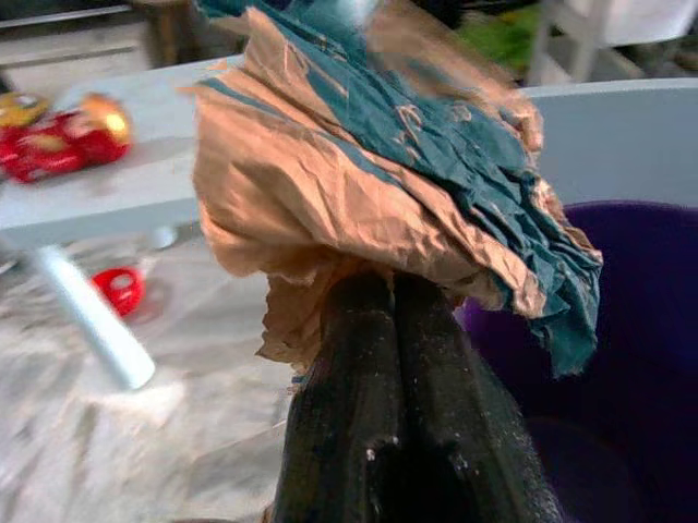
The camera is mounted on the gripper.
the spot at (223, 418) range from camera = 87.7 cm
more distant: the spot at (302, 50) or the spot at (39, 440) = the spot at (39, 440)
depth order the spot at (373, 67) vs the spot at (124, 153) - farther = the spot at (124, 153)
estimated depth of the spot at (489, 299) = 8.9 cm
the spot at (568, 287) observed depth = 10.0 cm
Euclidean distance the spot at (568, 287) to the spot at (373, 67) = 6.7 cm
